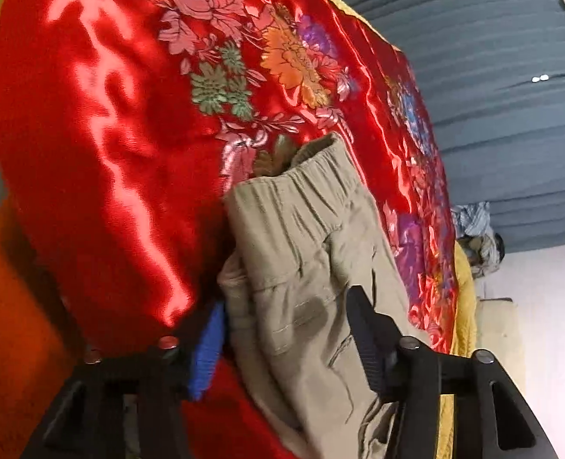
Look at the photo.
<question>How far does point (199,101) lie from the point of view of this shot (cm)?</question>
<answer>About 12.0 centimeters.</answer>
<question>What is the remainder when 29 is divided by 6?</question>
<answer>5</answer>
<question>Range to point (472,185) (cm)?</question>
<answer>About 186.8 centimeters.</answer>
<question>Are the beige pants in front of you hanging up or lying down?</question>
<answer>Lying down</answer>
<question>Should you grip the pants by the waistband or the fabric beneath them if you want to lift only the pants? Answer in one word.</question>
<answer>Waistband</answer>
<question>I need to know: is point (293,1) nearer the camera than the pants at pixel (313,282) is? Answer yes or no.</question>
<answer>No.</answer>
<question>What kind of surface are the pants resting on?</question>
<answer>A shiny red floral fabric</answer>
